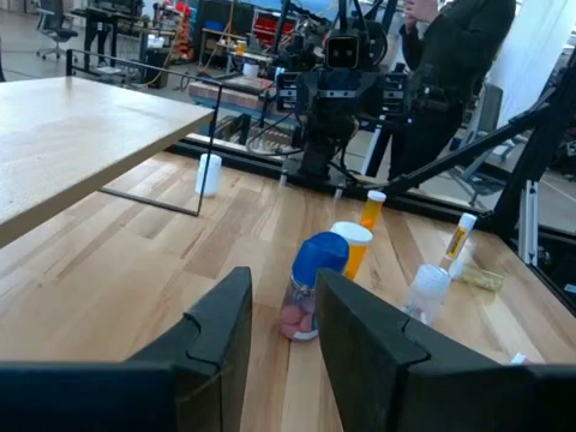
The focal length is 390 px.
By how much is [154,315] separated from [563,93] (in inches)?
27.60

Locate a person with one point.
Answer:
(457, 60)

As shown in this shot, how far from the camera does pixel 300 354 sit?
1.106 feet

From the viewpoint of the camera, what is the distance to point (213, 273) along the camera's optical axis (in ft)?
1.368

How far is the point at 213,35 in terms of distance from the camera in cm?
355.6

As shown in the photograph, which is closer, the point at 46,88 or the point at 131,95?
the point at 46,88

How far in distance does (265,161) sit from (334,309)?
28.63 inches

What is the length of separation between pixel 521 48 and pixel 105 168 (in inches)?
180.46

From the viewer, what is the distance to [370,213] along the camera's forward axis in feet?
2.038

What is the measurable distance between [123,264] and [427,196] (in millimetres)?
619

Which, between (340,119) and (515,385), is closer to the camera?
(515,385)

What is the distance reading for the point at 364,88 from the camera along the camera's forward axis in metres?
0.567

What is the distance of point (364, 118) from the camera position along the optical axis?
1.937 feet

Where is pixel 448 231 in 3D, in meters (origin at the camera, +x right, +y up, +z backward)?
(0.283, -0.027, -0.717)

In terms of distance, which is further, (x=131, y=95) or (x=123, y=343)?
(x=131, y=95)

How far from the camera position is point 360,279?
48.5 centimetres

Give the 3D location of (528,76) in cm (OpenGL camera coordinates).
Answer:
(226.6, 132.3, -386.9)

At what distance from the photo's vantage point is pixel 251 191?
67.0 centimetres
